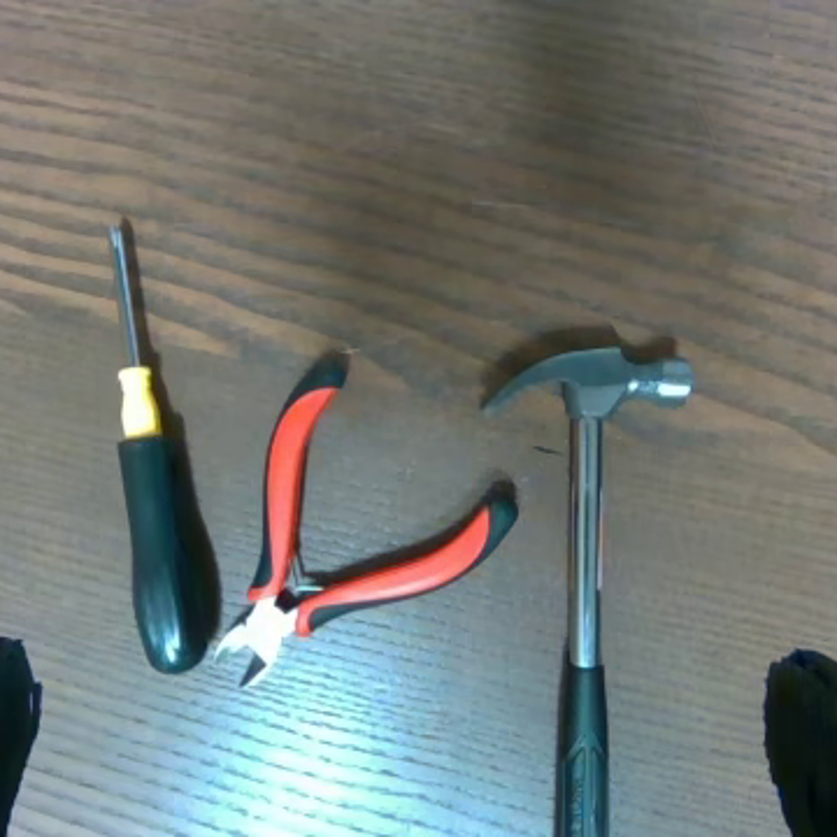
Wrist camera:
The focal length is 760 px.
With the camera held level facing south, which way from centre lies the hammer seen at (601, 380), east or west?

west

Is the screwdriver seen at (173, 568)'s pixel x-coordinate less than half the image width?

yes

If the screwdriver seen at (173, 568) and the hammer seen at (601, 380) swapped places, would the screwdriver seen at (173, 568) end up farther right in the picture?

yes

